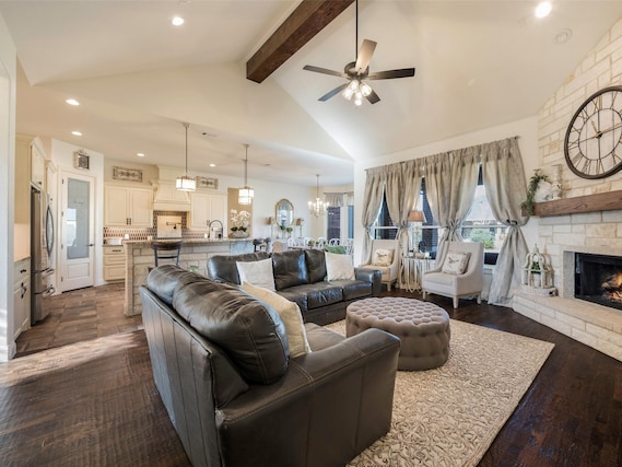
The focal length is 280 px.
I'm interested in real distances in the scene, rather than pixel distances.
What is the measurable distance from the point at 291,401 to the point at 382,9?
4.29m

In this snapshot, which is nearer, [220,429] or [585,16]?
[220,429]

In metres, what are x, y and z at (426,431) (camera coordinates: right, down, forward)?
(0.69, 1.17, 1.63)

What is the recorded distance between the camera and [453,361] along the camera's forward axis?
2459 millimetres

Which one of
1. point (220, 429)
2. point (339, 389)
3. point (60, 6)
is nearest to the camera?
point (220, 429)

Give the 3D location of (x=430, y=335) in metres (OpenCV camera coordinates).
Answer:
(0.99, 0.84, 2.28)

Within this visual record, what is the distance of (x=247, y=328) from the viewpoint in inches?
43.0

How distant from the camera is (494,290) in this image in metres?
4.32

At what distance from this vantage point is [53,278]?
526 centimetres

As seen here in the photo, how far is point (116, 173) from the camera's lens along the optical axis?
7007mm

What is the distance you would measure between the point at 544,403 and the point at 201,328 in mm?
2324

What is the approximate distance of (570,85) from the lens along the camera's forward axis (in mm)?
3441

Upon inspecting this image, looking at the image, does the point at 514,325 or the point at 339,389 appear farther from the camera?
the point at 514,325

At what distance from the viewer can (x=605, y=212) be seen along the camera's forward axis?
3.03m

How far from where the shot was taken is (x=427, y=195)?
210 inches

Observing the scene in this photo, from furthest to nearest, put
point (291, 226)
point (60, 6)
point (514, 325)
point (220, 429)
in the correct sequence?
point (291, 226)
point (514, 325)
point (60, 6)
point (220, 429)

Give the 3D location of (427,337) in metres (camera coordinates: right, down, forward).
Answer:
(0.98, 0.86, 2.28)

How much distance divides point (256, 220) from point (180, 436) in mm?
8148

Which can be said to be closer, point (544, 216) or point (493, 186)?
point (544, 216)

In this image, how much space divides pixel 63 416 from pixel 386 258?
4.87 m

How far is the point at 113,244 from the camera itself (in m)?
6.64

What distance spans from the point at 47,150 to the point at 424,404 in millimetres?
6996

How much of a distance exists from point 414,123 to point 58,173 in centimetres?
668
